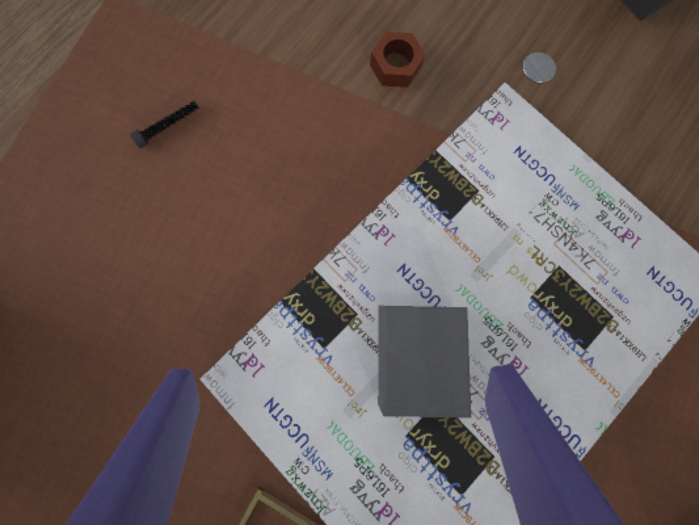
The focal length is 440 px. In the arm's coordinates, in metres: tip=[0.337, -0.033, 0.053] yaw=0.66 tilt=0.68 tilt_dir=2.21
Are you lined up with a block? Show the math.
Block: at (424, 361)
Spot straight below the gripper: (338, 346)
Offset right in the picture ≈ 0.035 m
Offset up in the picture ≈ -0.003 m
Picture right, in the arm's axes = (cos(yaw), sin(yaw)) = (cos(0.66), sin(0.66)) = (0.790, 0.613)
Picture up, in the arm's axes = (-sin(yaw), cos(yaw)) = (-0.613, 0.790)
Move = offset right × picture right + offset up × picture up = 0.035 × (0.790, 0.613) + (-0.003) × (-0.613, 0.790) = (0.029, 0.019) m
Target = tip + move = (0.337, -0.033) + (0.029, 0.019) = (0.366, -0.014) m
Length of the move = √(0.029² + 0.019²) = 0.035 m
Lined up (within 0.02 m)? 0.035 ≥ 0.02, so no
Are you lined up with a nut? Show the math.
Nut: at (401, 47)
Spot straight below the gripper: (338, 346)
Offset right in the picture ≈ 0.037 m
Offset up in the picture ≈ 0.161 m
Picture right, in the arm's axes = (cos(yaw), sin(yaw)) = (cos(0.66), sin(0.66)) = (0.790, 0.613)
Picture up, in the arm's axes = (-sin(yaw), cos(yaw)) = (-0.613, 0.790)
Move = offset right × picture right + offset up × picture up = 0.037 × (0.790, 0.613) + 0.161 × (-0.613, 0.790) = (-0.069, 0.150) m
Target = tip + move = (0.337, -0.033) + (-0.069, 0.150) = (0.268, 0.117) m
Length of the move = √((-0.069)² + 0.150²) = 0.165 m
Lined up (within 0.02 m)? 0.165 ≥ 0.02, so no
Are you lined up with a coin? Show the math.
Coin: at (539, 67)
Spot straight below the gripper: (338, 346)
Offset right in the picture ≈ 0.117 m
Offset up in the picture ≈ 0.151 m
Picture right, in the arm's axes = (cos(yaw), sin(yaw)) = (cos(0.66), sin(0.66)) = (0.790, 0.613)
Picture up, in the arm's axes = (-sin(yaw), cos(yaw)) = (-0.613, 0.790)
Move = offset right × picture right + offset up × picture up = 0.117 × (0.790, 0.613) + 0.151 × (-0.613, 0.790) = (0.000, 0.191) m
Target = tip + move = (0.337, -0.033) + (0.000, 0.191) = (0.337, 0.158) m
Length of the move = √(0.000² + 0.191²) = 0.191 m
Lined up (within 0.02 m)? 0.191 ≥ 0.02, so no
